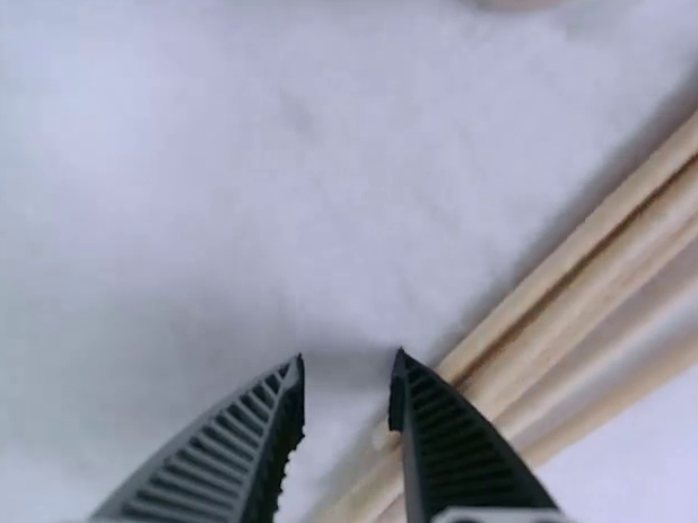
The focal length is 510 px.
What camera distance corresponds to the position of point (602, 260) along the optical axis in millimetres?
118

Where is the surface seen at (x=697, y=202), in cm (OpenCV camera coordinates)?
(7.6, -1.3, 11.2)

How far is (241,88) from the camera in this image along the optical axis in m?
0.10

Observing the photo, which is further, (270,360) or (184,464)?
(270,360)

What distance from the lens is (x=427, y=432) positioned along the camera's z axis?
0.318 ft

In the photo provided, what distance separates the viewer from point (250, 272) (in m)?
0.12

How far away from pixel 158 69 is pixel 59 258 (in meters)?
0.05

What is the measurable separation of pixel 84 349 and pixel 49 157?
4.9 cm

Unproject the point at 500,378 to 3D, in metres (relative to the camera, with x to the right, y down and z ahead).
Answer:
(0.038, 0.030, 0.128)

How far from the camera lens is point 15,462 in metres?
0.14

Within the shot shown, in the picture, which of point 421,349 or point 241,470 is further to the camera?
point 421,349

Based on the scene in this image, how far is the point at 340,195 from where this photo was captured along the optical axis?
0.374 feet

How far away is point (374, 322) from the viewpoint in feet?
0.42

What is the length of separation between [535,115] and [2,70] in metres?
0.11

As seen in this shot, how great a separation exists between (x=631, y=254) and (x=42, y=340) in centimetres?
14.2

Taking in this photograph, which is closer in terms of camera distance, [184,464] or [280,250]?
[184,464]

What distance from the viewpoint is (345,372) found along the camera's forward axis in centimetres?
13.4

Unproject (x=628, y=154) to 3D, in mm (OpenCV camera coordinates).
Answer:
(61, -23, 111)

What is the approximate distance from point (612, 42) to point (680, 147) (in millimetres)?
27

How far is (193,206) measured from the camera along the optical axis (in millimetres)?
114

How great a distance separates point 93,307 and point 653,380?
0.473 feet
